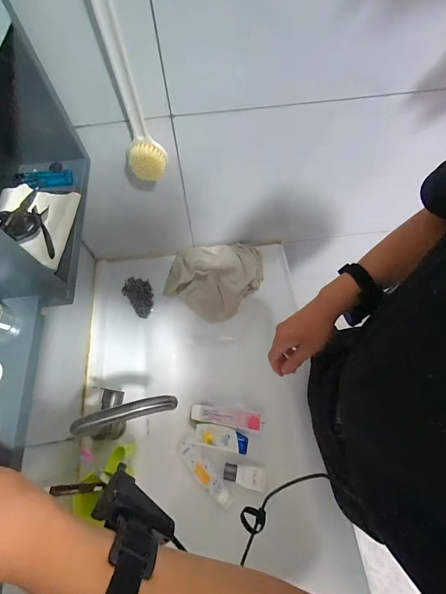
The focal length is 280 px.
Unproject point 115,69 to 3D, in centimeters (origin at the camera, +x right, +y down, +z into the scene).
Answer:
(-13.9, -29.5, 33.9)

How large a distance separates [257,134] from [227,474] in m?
0.716

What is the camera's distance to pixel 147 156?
0.443 metres

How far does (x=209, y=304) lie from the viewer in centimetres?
72.3

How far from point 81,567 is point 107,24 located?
0.504 m

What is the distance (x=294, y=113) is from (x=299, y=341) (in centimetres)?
36.6

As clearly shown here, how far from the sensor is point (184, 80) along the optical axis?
0.380 meters

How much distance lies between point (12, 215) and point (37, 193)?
0.208 feet

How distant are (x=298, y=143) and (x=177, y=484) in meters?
0.751

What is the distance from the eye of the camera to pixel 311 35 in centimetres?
36.3

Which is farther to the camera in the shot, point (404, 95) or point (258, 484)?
point (258, 484)

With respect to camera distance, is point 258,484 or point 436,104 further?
point 258,484

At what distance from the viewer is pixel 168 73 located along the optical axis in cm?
37.1

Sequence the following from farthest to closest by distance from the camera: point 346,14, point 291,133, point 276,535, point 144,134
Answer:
point 276,535 > point 291,133 > point 144,134 > point 346,14

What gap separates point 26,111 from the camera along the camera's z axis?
35.5 cm

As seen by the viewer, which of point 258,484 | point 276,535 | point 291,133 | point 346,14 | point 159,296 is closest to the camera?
point 346,14

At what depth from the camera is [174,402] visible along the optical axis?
18.32 inches

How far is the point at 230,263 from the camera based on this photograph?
716mm

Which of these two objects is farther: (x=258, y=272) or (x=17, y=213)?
(x=258, y=272)

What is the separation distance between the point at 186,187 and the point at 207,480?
25.58 inches

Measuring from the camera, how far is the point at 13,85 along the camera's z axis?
32.7 cm

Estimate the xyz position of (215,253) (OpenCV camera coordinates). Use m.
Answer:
(-0.021, -0.120, 0.736)

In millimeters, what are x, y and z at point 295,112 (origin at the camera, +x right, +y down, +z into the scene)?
(114, -294, 429)
